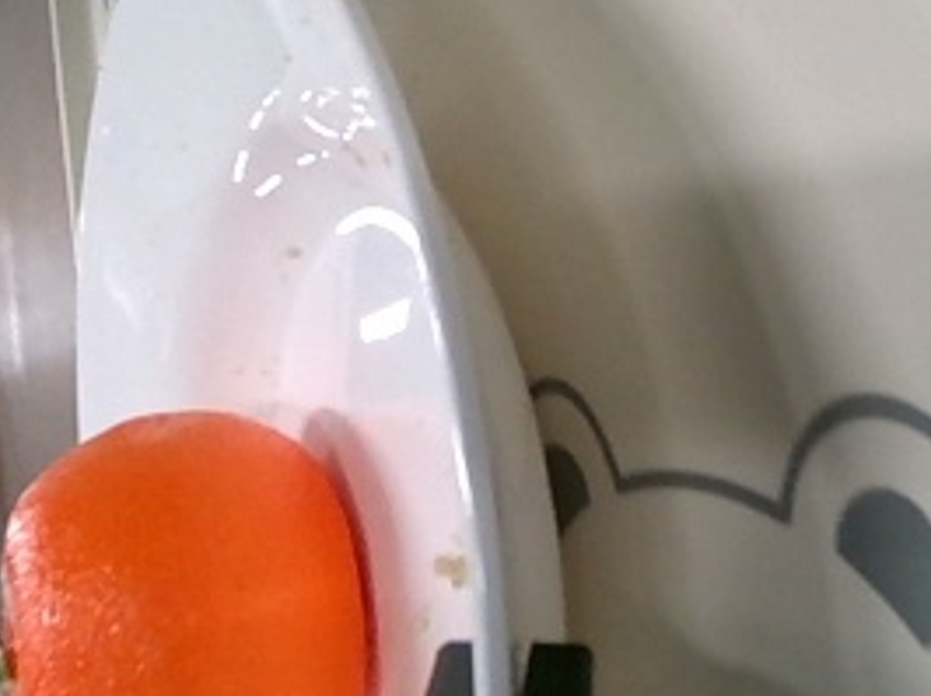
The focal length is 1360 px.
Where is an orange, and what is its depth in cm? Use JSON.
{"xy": [187, 599], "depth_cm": 20.8}
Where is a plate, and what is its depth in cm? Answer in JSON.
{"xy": [278, 274], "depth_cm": 26.2}
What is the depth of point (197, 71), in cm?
25.0
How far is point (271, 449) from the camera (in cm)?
22.8
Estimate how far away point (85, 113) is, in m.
0.457
